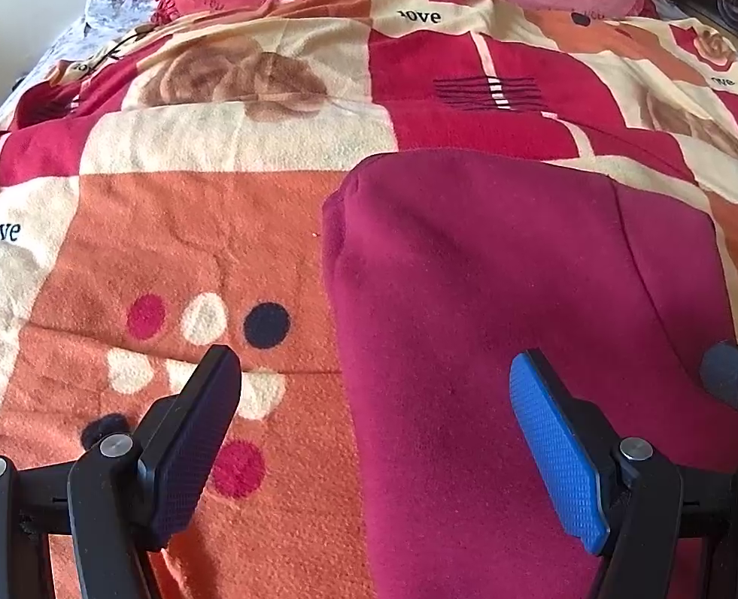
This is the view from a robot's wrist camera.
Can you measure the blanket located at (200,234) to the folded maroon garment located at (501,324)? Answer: 217 mm
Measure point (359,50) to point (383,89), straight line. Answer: 66 mm
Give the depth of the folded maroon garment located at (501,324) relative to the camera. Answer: 196 mm
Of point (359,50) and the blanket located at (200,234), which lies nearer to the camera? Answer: the blanket located at (200,234)
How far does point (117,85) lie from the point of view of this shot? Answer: 397 mm
